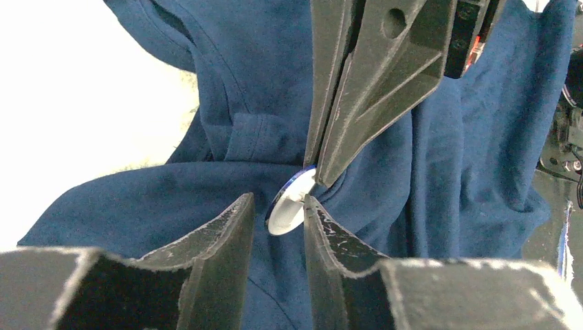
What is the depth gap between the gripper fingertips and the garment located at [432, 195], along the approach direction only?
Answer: approximately 4.2 centimeters
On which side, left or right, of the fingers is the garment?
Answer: right
